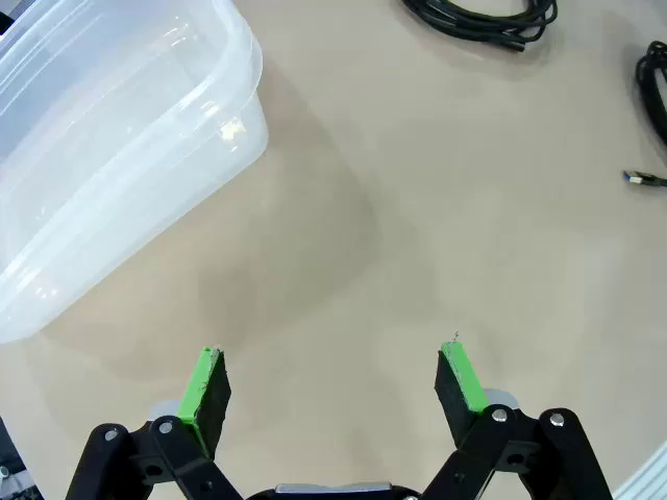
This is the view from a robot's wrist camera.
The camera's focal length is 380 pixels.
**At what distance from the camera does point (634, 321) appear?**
21.6 cm from the camera.

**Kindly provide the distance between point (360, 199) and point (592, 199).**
It comes to 17.5 cm.

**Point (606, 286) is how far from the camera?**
Close to 22.2 cm.

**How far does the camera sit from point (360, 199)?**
Somewhere near 24.8 cm.

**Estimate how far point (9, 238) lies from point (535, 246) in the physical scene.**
They're about 45.8 cm apart.

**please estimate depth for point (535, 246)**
The camera is 23.2 cm from point (535, 246).

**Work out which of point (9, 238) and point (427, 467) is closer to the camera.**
Going with point (427, 467).

